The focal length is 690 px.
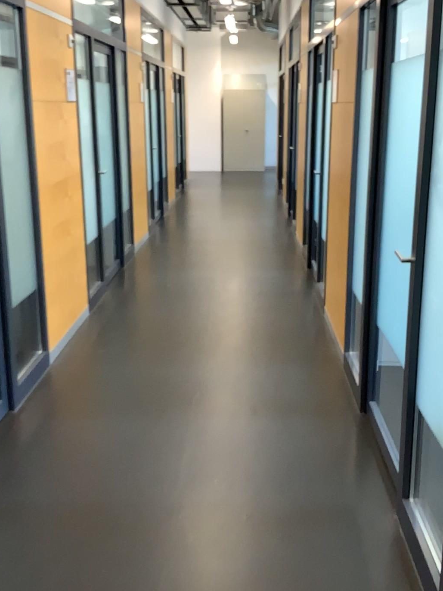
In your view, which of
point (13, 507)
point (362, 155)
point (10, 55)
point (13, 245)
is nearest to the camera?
point (13, 507)

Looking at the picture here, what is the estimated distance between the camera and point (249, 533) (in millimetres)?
2612

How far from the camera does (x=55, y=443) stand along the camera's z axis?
3.30 meters

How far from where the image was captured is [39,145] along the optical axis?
13.6 feet

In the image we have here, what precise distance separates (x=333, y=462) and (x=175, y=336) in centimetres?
189

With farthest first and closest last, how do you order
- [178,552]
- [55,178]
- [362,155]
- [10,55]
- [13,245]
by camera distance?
[55,178], [362,155], [13,245], [10,55], [178,552]

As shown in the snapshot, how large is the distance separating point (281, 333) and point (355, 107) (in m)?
1.69

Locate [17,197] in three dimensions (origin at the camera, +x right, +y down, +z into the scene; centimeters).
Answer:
(-106, -51, 361)

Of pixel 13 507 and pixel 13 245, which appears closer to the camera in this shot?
pixel 13 507

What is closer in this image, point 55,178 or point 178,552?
point 178,552

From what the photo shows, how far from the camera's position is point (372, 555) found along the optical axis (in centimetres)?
248

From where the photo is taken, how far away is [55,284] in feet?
14.4

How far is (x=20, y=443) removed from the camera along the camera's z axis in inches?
130

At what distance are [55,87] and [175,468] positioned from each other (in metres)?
2.52

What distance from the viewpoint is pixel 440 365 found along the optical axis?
6.91 ft

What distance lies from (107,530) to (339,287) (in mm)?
2203

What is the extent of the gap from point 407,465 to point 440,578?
0.49 m

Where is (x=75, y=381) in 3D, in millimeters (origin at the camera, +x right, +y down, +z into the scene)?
(-837, 491, 4014)

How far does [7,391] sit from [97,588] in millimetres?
1457

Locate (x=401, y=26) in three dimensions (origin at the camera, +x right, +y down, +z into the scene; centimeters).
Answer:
(110, -164, 413)

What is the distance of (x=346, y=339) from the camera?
4.17 meters

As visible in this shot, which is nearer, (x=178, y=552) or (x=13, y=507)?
(x=178, y=552)

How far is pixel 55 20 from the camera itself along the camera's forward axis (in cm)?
419
